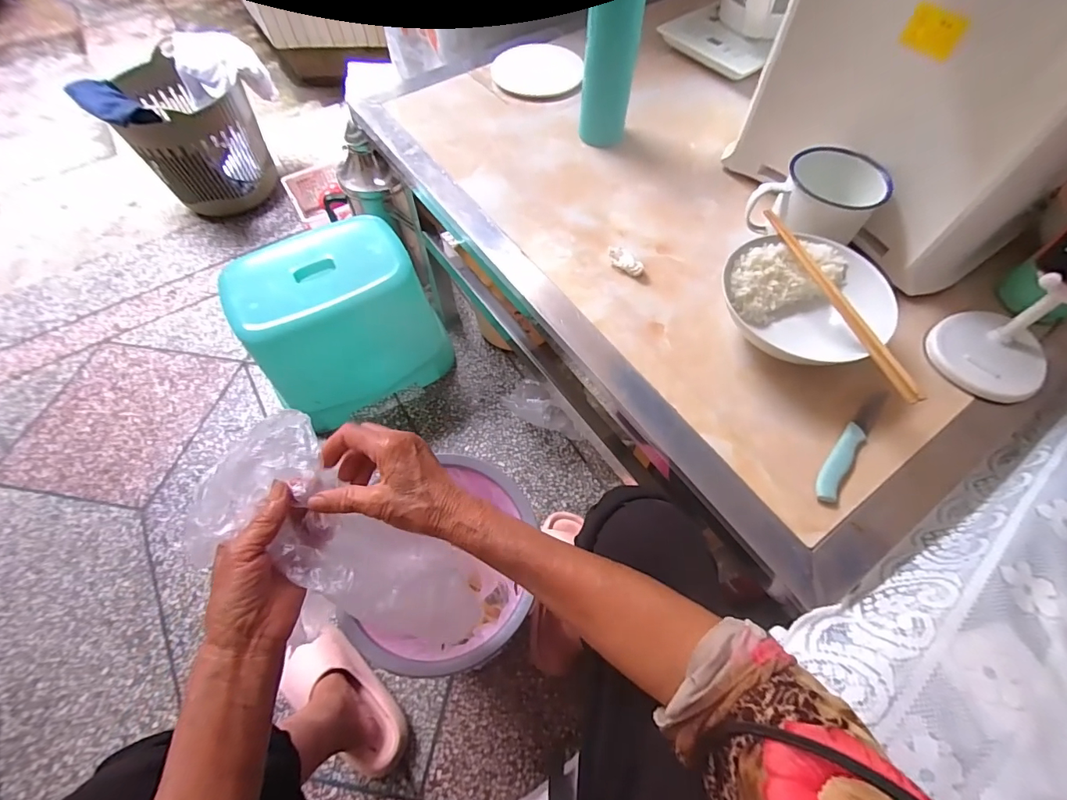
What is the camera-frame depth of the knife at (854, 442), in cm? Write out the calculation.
Edges: (873, 394), (821, 504)
Physical span parallel to the image plane ≈ 11.0 cm
Span in pixels = √((873 − 821)² + (504 − 394)²) = 122 px
Focal length ≈ 460 px
Distance from the camera = focal length × physical span / span in pixels = 460 × 11.0 / 122 = 41.5 cm
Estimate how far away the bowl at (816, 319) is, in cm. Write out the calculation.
Edges: (726, 301), (897, 301)
Physical span parallel to the image plane ≈ 17.2 cm
Span in pixels = 897 − 726 = 171 px
Distance from the camera = focal length × physical span / span in pixels = 460 × 17.2 / 171 = 46.3 cm
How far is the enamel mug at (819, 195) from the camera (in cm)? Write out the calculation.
Edges: (760, 184), (886, 202)
Physical span parallel to the image plane ≈ 13.9 cm
Span in pixels = √((886 − 760)² + (202 − 184)²) = 127 px
Distance from the camera = focal length × physical span / span in pixels = 460 × 13.9 / 127 = 50.3 cm
